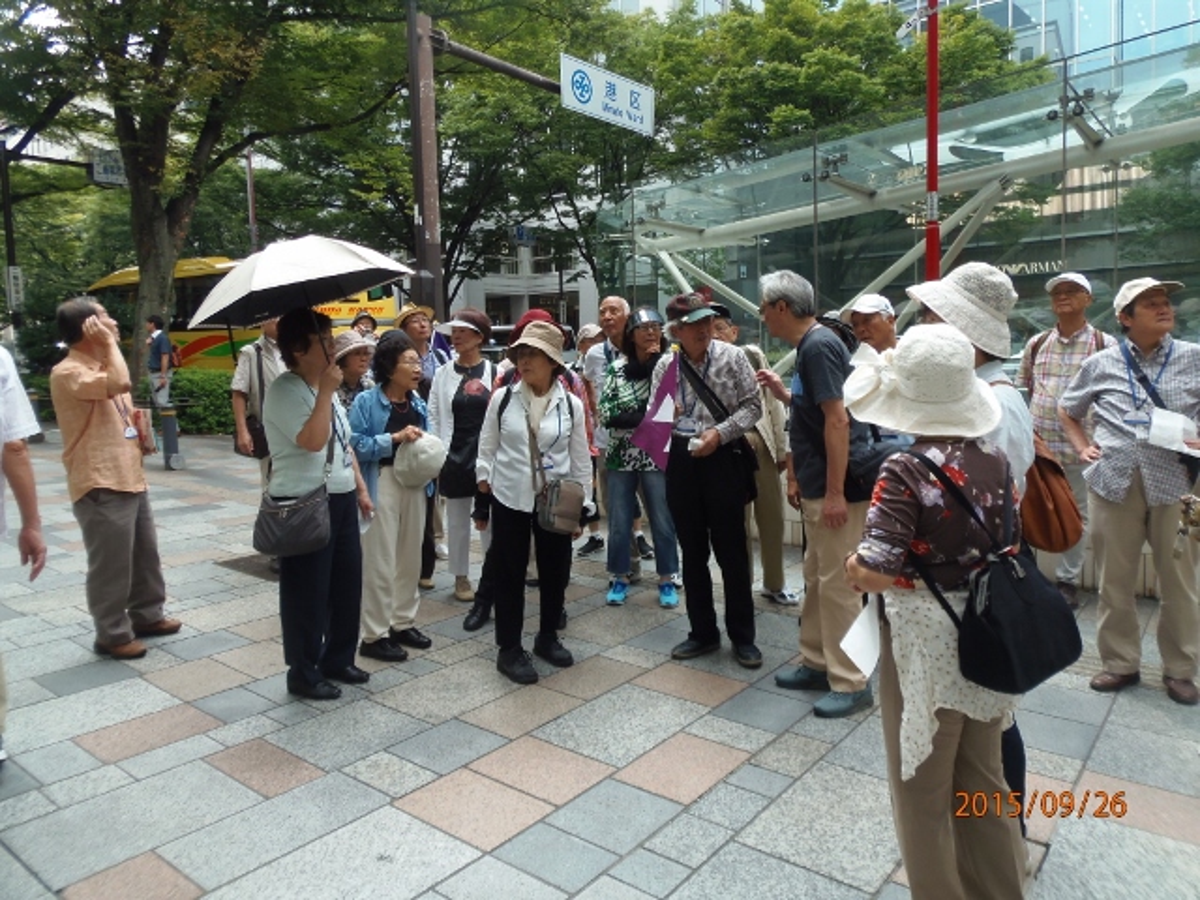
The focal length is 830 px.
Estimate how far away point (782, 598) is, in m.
4.570
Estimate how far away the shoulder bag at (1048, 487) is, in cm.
240.0
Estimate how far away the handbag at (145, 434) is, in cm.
420.0
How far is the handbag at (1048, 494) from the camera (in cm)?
240.0
